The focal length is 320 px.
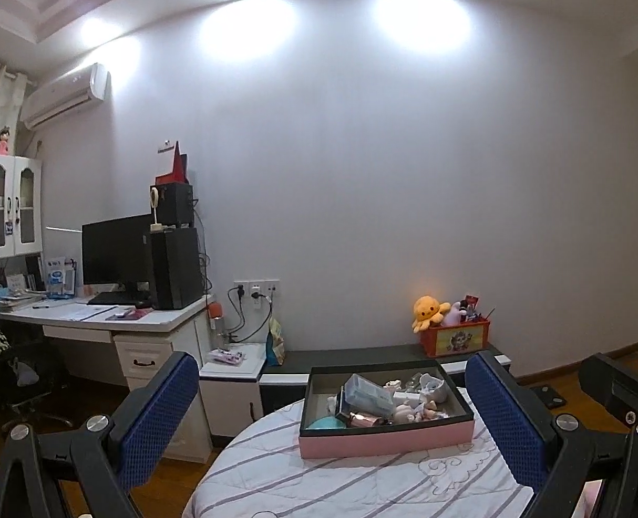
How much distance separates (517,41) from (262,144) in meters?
1.76

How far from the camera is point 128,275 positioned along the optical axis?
1500mm

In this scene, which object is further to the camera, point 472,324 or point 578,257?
point 578,257

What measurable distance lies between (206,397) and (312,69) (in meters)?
1.73

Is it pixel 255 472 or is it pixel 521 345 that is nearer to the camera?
pixel 255 472

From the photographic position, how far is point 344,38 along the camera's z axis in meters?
1.50

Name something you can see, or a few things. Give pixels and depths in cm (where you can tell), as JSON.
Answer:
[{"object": "clear plastic case", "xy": [370, 393]}, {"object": "low dark bench", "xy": [361, 362]}, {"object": "orange plush", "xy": [429, 312], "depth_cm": 144.4}, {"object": "shallow pink box", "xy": [383, 441], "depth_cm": 42.4}, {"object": "white desk", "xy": [122, 326], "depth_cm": 114.2}]

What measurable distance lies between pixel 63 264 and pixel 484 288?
2612 millimetres

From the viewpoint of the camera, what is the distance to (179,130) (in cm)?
159.0

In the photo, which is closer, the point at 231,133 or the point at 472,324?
the point at 472,324

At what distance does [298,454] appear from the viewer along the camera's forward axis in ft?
1.45

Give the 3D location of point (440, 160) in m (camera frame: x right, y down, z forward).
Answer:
(0.620, -0.510, 1.532)

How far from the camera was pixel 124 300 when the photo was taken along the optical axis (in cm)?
146.3

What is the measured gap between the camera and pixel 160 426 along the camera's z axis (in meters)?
0.08

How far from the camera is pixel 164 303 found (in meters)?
1.33

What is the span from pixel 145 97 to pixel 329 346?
1814 mm

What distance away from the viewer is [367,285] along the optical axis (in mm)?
1608

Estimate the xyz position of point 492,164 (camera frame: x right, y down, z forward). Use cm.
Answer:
(93.3, -51.4, 151.7)
